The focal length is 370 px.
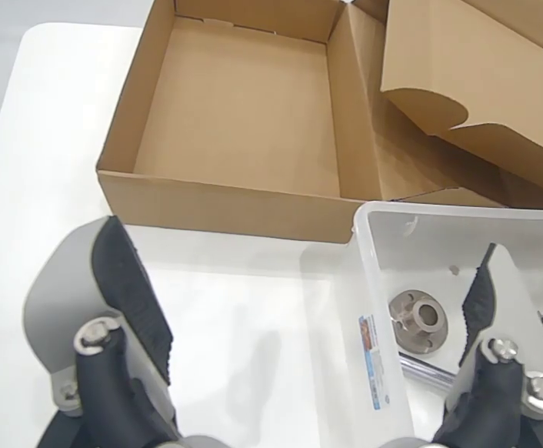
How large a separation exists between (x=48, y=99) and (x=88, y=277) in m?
0.38

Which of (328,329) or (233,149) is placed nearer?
(328,329)

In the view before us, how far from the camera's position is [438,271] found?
359 mm

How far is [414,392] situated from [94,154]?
1.200ft

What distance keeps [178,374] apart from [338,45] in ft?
1.32

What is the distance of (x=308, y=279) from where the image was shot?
1.089 ft

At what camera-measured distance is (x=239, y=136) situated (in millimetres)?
398

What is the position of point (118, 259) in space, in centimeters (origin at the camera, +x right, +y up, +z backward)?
(-4.0, -0.9, -9.7)

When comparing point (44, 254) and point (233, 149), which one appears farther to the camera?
point (233, 149)

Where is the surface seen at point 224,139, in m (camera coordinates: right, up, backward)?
(-0.050, 0.089, -0.394)

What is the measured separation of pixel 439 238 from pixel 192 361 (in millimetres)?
228

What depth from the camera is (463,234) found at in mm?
310

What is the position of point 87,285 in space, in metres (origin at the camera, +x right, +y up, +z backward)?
(-0.042, -0.014, -0.083)

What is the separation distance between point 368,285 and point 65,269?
185 mm

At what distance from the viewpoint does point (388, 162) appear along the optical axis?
33.3cm

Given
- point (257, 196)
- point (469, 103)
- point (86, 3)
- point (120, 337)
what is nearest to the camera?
point (120, 337)

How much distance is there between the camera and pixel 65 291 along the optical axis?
3.30 inches

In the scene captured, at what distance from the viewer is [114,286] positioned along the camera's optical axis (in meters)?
0.09

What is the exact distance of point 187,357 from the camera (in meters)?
0.28

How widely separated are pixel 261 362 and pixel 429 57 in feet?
1.13

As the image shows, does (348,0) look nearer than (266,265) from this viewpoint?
No

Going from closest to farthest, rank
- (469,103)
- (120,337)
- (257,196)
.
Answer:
(120,337) < (257,196) < (469,103)

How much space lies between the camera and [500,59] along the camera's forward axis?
1.425ft
